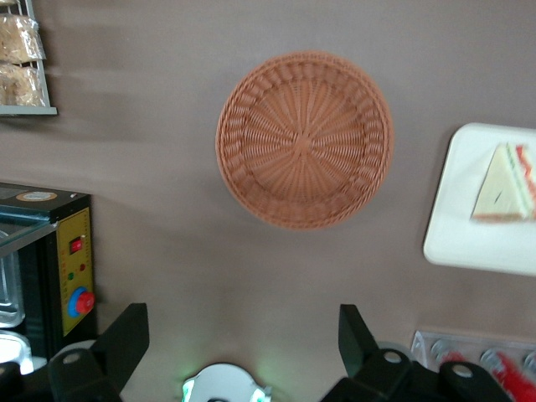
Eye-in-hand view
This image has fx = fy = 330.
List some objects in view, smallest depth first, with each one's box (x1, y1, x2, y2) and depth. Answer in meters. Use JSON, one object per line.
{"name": "packaged bread", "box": [0, 64, 45, 106], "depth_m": 0.564}
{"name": "black and yellow oven", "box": [0, 183, 97, 374], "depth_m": 0.568}
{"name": "round wicker basket", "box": [216, 51, 394, 229], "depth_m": 0.574}
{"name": "sandwich", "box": [472, 143, 536, 222], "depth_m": 0.595}
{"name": "white rectangular plate", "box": [424, 123, 536, 276], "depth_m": 0.626}
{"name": "red bottle", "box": [481, 349, 536, 402], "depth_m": 0.655}
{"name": "red bottle", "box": [431, 340, 466, 366], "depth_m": 0.677}
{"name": "clear plastic tray", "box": [411, 331, 536, 371], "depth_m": 0.680}

